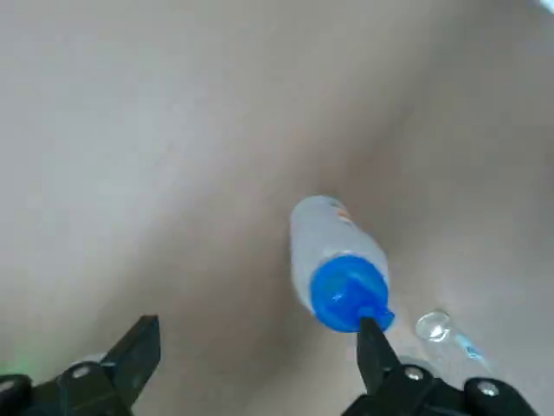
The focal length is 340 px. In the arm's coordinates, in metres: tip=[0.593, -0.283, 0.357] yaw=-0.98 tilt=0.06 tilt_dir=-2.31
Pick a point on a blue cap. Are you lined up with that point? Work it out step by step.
Blue cap: pixel (349, 290)
Spot straight below the gripper: (273, 202)
Error right in the picture ~ 0.060 m
Error up in the picture ~ -0.023 m
Picture right, in the arm's axes = (cos(yaw), sin(yaw)) = (cos(-0.98), sin(-0.98)) = (0.557, -0.830)
Picture up, in the arm's axes = (-sin(yaw), cos(yaw)) = (0.830, 0.557)
Move = error right * picture right + error up * picture up = 0.060 * (0.557, -0.830) + (-0.023) * (0.830, 0.557) = (0.014, -0.063) m
New position = tip + move = (0.593, -0.283) + (0.014, -0.063) = (0.607, -0.346) m
Distance to move = sqrt(0.014**2 + (-0.063)**2) = 0.065 m
Lined up (within 0.02 m)? 0.065 >= 0.02, so no
